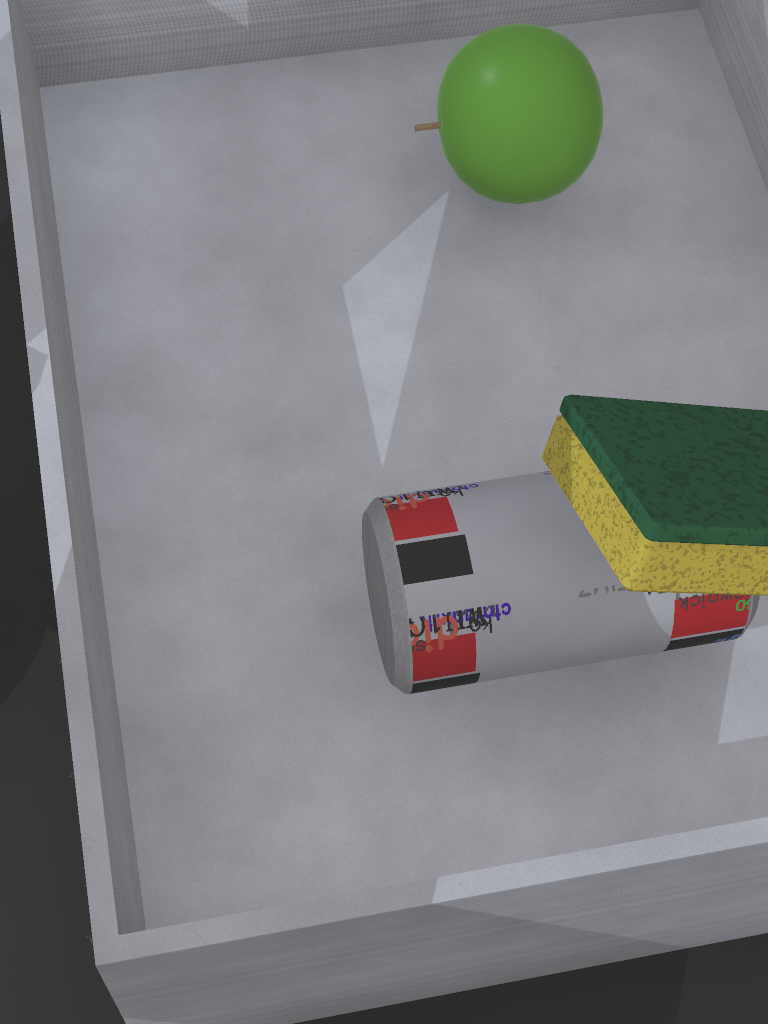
Comparing how far point x=240, y=261 and point x=547, y=629 are from the camera, the farther is point x=240, y=261.
Comparing how far point x=55, y=98 and point x=583, y=939 are from the camera, the farther is point x=55, y=98.
The can seen at x=513, y=588 is at a depth of 52.1 centimeters.
Point x=352, y=775 is at a depth of 55.4 centimeters.
From the look of it, point x=371, y=565 is 55.3 centimeters from the camera.
In this image, the depth of point x=99, y=599 is roughly 55.2 centimeters.
